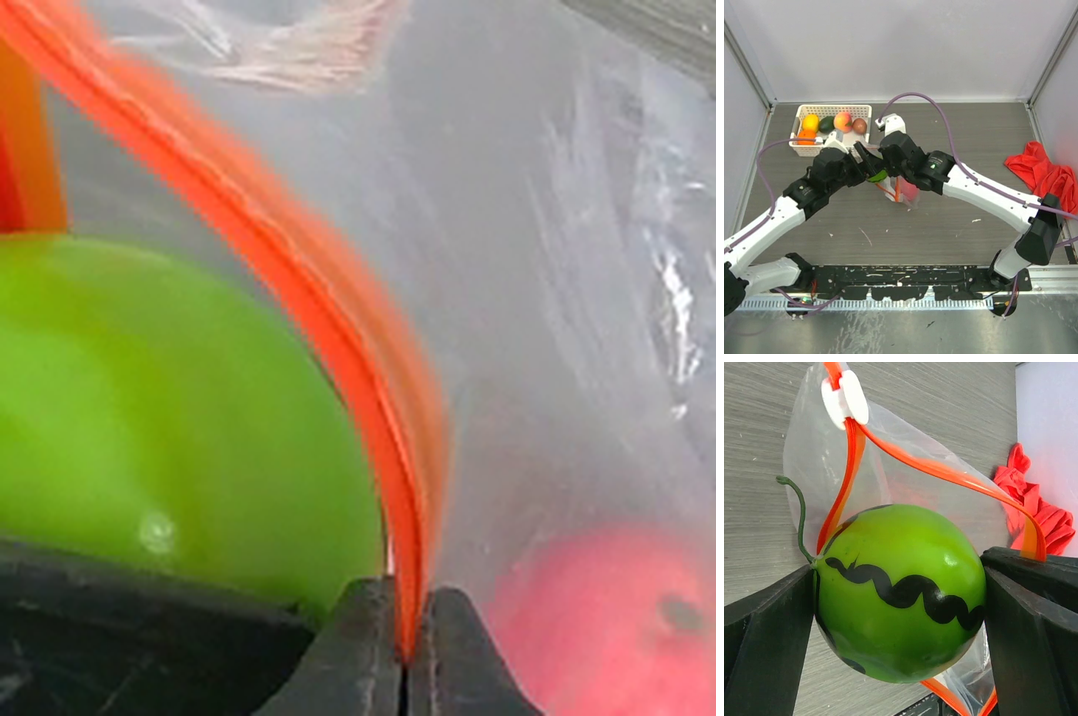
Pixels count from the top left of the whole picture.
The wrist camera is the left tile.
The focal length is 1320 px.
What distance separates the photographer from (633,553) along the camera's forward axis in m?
0.36

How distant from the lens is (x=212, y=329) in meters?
0.15

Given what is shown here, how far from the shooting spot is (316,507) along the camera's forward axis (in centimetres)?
14.9

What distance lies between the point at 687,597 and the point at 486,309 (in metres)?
0.10

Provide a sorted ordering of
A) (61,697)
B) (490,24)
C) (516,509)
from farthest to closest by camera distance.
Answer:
(490,24)
(516,509)
(61,697)

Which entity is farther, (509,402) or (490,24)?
(490,24)

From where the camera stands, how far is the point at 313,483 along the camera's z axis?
150 mm

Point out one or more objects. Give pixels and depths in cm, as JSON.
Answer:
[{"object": "red toy fruit", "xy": [644, 660], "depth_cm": 34.8}]

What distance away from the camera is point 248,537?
0.462 feet

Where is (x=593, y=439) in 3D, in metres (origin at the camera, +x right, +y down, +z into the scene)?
(0.067, 0.024, 0.371)

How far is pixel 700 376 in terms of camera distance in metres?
0.38

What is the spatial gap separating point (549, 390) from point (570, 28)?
0.364 feet

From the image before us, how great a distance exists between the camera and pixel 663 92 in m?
0.39

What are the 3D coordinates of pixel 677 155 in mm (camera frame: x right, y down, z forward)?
(95, -59, 388)

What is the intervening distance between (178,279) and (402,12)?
10.39 inches

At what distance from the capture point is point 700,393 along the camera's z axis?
37.4cm

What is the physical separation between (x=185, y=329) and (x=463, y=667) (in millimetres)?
56

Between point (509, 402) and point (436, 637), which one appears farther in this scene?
point (509, 402)
